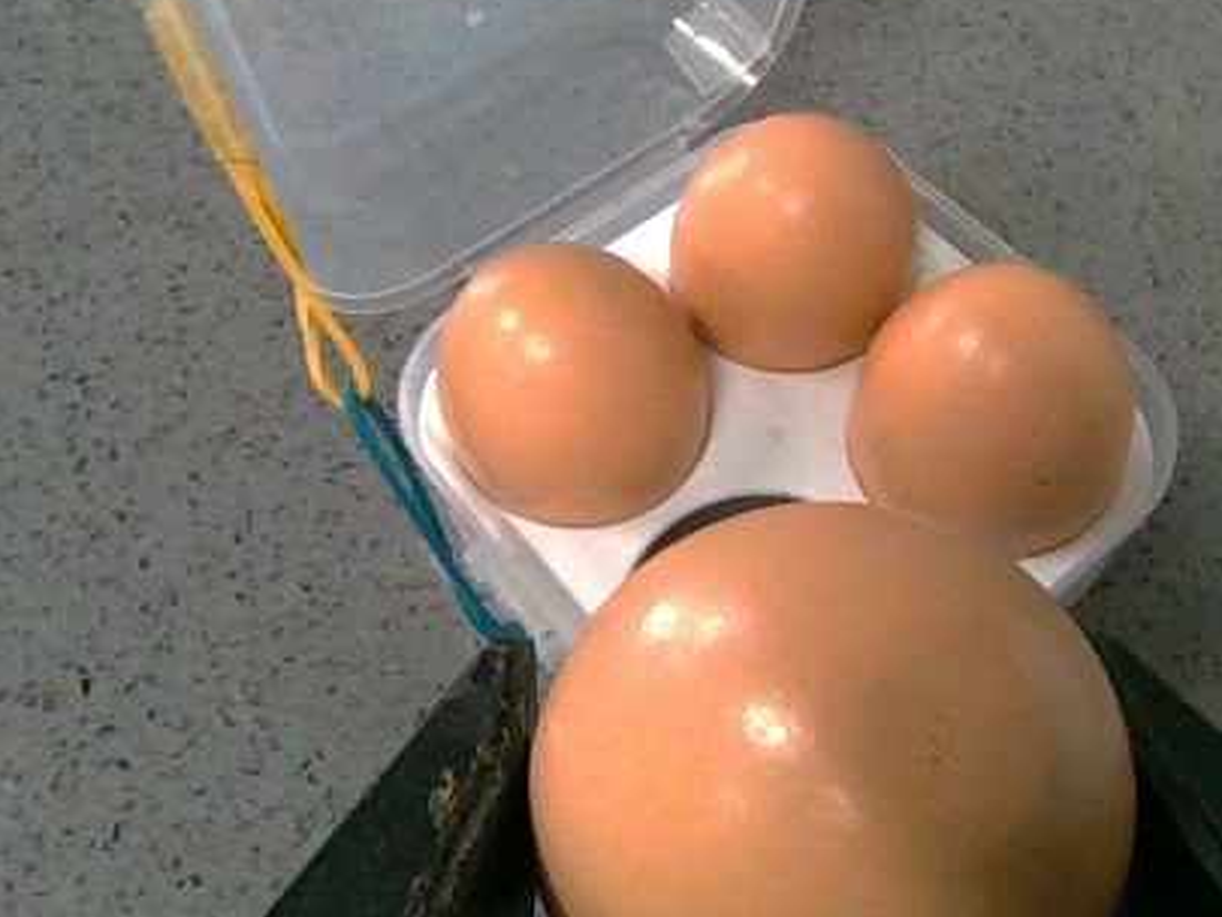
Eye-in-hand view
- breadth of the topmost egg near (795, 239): 4 centimetres
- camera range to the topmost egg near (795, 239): 18 centimetres
